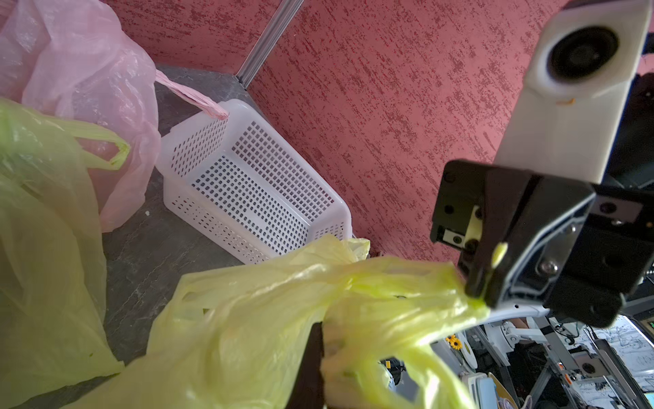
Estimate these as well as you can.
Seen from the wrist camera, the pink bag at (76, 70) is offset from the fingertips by twenty-one centimetres left.
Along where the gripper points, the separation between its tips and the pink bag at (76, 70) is sixteen centimetres.
